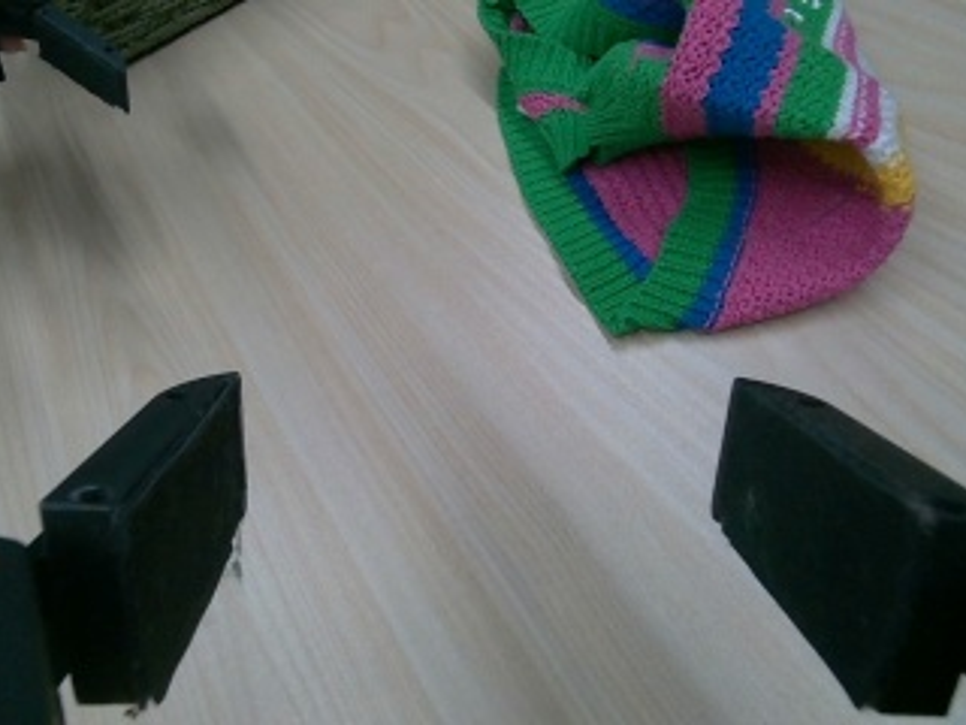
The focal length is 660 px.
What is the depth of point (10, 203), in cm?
33.4
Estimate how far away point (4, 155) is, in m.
0.359
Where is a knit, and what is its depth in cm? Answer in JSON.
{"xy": [698, 113], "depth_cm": 18.8}
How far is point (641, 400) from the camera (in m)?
0.198
